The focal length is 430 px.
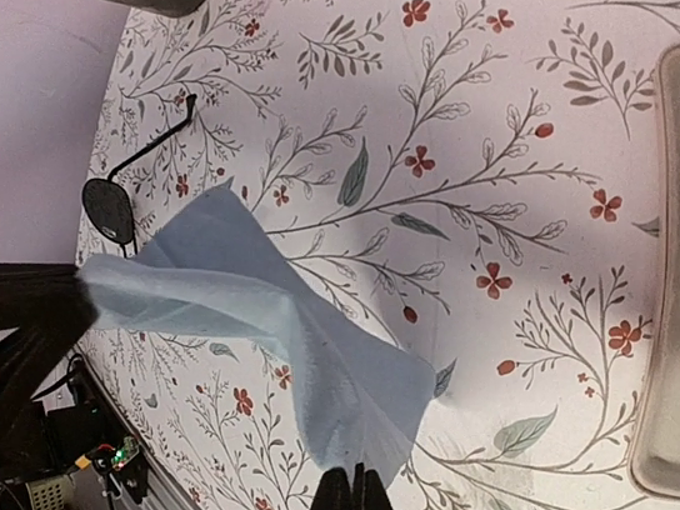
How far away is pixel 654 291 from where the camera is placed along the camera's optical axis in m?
0.126

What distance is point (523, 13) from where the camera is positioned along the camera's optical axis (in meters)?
0.154

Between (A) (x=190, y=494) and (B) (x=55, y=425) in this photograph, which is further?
(B) (x=55, y=425)

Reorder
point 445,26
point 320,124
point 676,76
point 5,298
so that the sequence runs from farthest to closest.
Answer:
point 320,124 > point 445,26 > point 676,76 > point 5,298

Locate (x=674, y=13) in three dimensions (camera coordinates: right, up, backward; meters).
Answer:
(0.132, 0.097, -0.114)

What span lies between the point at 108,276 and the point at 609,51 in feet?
0.627

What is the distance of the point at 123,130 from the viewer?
0.381m

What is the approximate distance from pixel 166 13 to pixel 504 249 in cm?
32.5

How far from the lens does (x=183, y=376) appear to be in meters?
0.305

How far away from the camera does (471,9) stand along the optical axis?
0.169 meters

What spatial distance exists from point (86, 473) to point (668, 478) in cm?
66.3

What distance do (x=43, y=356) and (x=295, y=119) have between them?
7.17 inches

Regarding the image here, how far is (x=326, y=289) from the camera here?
0.717 ft

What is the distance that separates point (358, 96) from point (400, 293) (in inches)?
3.96

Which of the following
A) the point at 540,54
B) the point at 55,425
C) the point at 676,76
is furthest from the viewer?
the point at 55,425

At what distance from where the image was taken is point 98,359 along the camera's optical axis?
1.382ft

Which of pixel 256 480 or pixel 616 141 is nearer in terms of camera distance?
pixel 616 141

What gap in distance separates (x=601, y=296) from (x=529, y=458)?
0.240 feet

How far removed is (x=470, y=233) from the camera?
0.565 ft

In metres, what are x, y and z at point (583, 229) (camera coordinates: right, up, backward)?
(0.092, 0.010, -0.143)

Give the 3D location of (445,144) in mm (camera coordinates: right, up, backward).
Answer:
(46, 49, -179)

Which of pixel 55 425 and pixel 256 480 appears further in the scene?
pixel 55 425

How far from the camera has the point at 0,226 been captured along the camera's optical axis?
43.4cm
